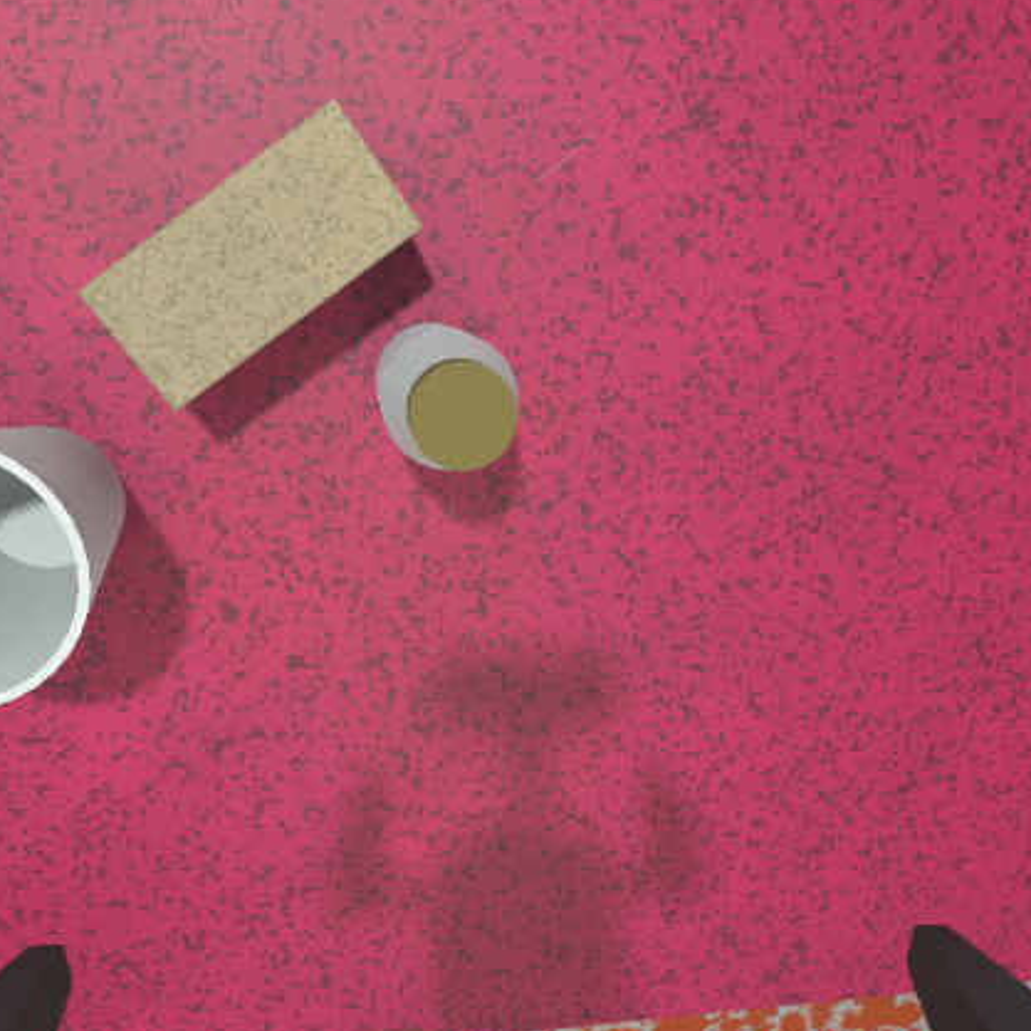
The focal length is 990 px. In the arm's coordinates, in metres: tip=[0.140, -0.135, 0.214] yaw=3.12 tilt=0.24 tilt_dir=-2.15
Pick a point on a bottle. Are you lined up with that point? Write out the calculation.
Bottle: pixel (446, 396)
Going straight down, the gripper lands at: (387, 465)
Error right in the image ≈ 0.013 m
Error up in the image ≈ 0.039 m
Image right, in the arm's axes = (cos(yaw), sin(yaw)) = (cos(3.12), sin(3.12)) = (-1.000, 0.022)
Image up, in the arm's axes = (-sin(yaw), cos(yaw)) = (-0.022, -1.000)
Move = error right * image right + error up * image up = 0.013 * (-1.000, 0.022) + 0.039 * (-0.022, -1.000) = (-0.014, -0.039) m
Target = tip + move = (0.140, -0.135) + (-0.014, -0.039) = (0.126, -0.174) m
Length of the move = sqrt((-0.014)^2 + (-0.039)^2) = 0.041 m
Lined up (within 0.02 m)? 0.041 >= 0.02, so no
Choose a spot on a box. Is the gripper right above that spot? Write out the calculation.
Box: pixel (253, 255)
Going straight down, the gripper lands at: (387, 465)
Error right in the image ≈ -0.041 m
Error up in the image ≈ 0.078 m
Image right, in the arm's axes = (cos(yaw), sin(yaw)) = (cos(3.12), sin(3.12)) = (-1.000, 0.022)
Image up, in the arm's axes = (-sin(yaw), cos(yaw)) = (-0.022, -1.000)
Move = error right * image right + error up * image up = -0.041 * (-1.000, 0.022) + 0.078 * (-0.022, -1.000) = (0.039, -0.079) m
Target = tip + move = (0.140, -0.135) + (0.039, -0.079) = (0.179, -0.214) m
Length of the move = sqrt(0.039^2 + (-0.079)^2) = 0.088 m
Lined up (within 0.02 m)? 0.088 >= 0.02, so no
